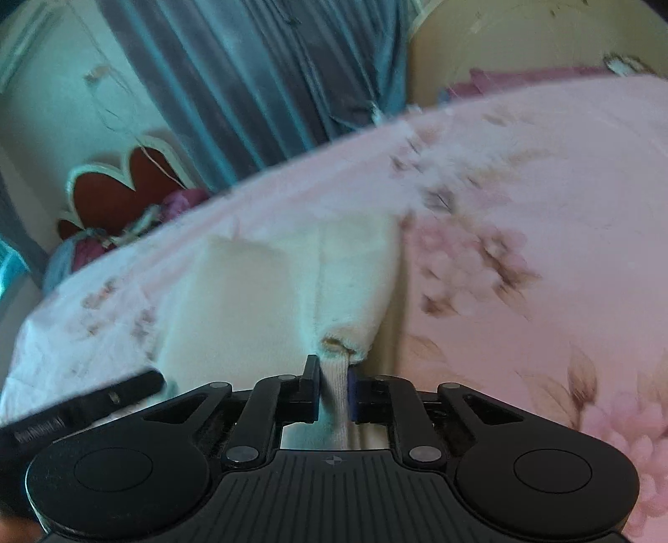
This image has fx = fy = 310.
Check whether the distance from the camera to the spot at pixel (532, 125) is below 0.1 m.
No.

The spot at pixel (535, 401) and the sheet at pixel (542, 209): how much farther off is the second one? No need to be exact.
About 0.08 m.

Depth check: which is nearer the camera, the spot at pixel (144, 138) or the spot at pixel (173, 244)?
The spot at pixel (173, 244).

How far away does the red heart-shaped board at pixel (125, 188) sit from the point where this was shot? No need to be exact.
About 1.54 m.

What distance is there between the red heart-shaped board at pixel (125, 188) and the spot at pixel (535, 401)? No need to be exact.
About 2.10 m.

